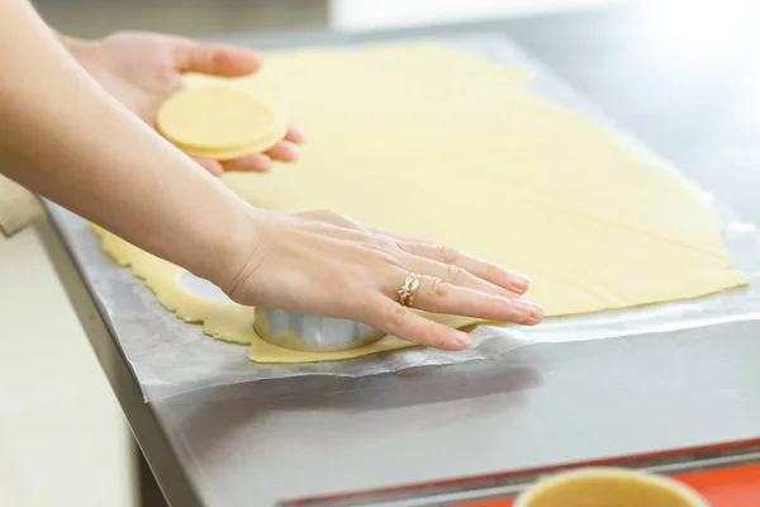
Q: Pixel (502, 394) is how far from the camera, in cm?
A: 95.5 cm
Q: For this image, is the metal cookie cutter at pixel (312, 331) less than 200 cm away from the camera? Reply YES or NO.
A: YES
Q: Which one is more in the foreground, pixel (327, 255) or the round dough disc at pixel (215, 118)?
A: Pixel (327, 255)
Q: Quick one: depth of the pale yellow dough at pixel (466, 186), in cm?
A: 118.8 cm
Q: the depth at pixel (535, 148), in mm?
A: 1253 mm
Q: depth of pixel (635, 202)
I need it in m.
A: 1.172 m
